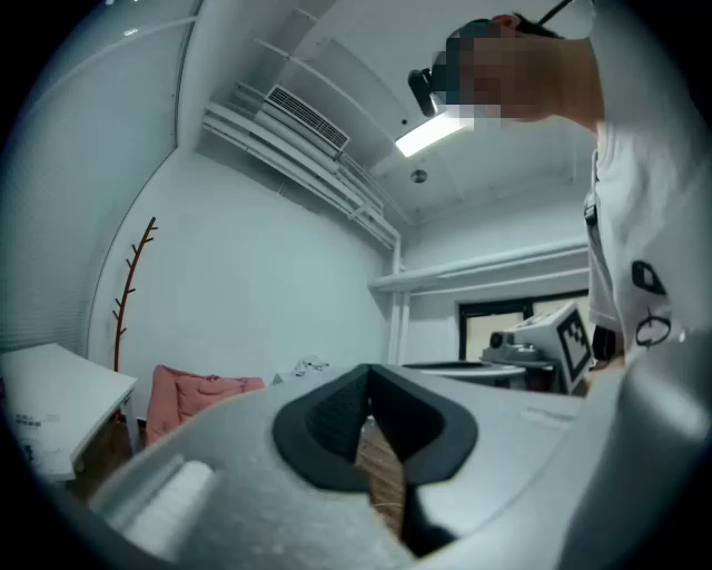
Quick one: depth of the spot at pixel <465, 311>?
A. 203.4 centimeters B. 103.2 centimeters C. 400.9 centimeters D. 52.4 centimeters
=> A
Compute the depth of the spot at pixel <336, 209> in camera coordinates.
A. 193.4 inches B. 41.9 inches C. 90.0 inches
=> C
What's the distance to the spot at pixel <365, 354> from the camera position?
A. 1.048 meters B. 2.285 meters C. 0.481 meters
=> B
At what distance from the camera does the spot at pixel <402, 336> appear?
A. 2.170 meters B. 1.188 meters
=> A
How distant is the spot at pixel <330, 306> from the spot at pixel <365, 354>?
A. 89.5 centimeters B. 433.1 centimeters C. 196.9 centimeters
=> A
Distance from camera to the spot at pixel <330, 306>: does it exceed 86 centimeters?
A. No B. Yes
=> B
